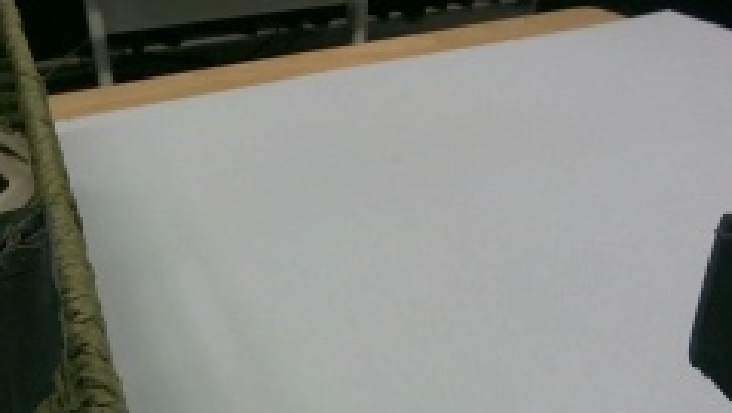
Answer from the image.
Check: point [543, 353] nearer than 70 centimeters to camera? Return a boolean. true
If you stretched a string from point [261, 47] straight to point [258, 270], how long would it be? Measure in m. around 2.060 meters
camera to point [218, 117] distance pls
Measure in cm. around 46.2 centimeters
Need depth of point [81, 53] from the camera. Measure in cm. around 200.3 centimeters
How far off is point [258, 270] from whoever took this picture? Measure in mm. around 325 millimeters
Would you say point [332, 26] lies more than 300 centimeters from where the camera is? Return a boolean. false
